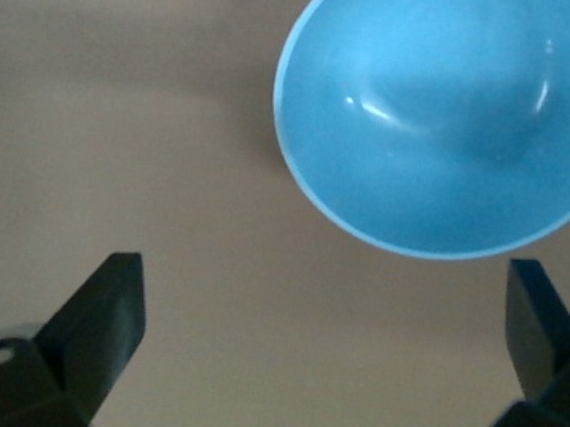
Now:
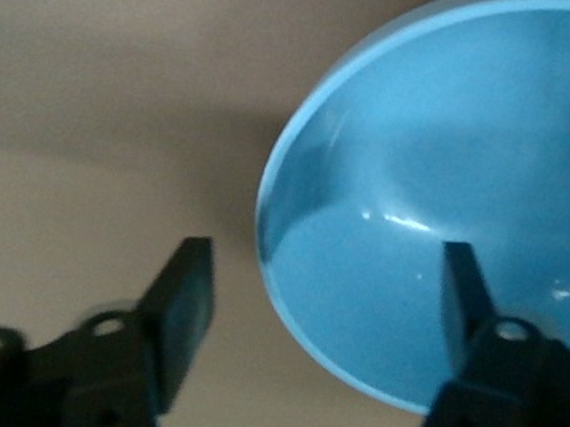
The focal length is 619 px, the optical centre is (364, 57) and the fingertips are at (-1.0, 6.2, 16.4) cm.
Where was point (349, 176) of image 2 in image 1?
[342, 86]
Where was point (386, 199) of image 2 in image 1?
[370, 103]
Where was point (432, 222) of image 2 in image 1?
[406, 121]
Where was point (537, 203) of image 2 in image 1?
[483, 101]
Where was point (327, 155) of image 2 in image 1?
[324, 71]
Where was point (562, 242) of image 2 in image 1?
[502, 128]
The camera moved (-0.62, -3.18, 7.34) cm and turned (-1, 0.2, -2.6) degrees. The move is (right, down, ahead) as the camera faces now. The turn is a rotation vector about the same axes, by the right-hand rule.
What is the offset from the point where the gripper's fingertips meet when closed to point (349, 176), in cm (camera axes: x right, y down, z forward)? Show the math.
Same point in image 1: (342, 86)
Lens distortion: small
Without the rotation = (342, 86) rotated by (1, -0.2, 2.6) degrees = (339, 74)
Parallax in y = 74 - 176 = -102 px
Pixels from centre = 74 - 57 = 17 px
Depth = (focal length · move down - pixels from centre · move ahead) / parallax = (619 · (-3.18) - 17 · 7.34) / (-102) = (-1968.42 - 124.78) / (-102) = -2093.2 / (-102) = 20.5 cm
Right of the camera = (x - centre x) · depth / focal length = (349 - 364) · 20.5 / 619 = -0.5 cm
Down from the camera = (y - centre y) · depth / focal length = (176 - 57) · 20.5 / 619 = 3.9 cm
Offset = (right, down, depth) - fingertips = (-0.5, 3.9, 20.5) - (-1.0, 6.2, 16.4) = (0.5, -2.3, 4.1) cm
Between the fingers? no
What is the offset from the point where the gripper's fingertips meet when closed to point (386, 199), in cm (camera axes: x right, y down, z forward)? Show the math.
Same point in image 1: (370, 103)
Lens distortion: small
Without the rotation = (370, 103) rotated by (1, -0.2, 2.6) degrees = (366, 92)
Parallax in y = 92 - 199 = -107 px
Pixels from centre = 92 - 57 = 35 px
Depth = (focal length · move down - pixels from centre · move ahead) / parallax = (619 · (-3.18) - 35 · 7.34) / (-107) = (-1968.42 - 256.9) / (-107) = -2225.32 / (-107) = 20.8 cm
Right of the camera = (x - centre x) · depth / focal length = (386 - 364) · 20.8 / 619 = 0.7 cm
Down from the camera = (y - centre y) · depth / focal length = (199 - 57) · 20.8 / 619 = 4.8 cm
Offset = (right, down, depth) - fingertips = (0.7, 4.8, 20.8) - (-1.0, 6.2, 16.4) = (1.7, -1.4, 4.4) cm
Between the fingers? no
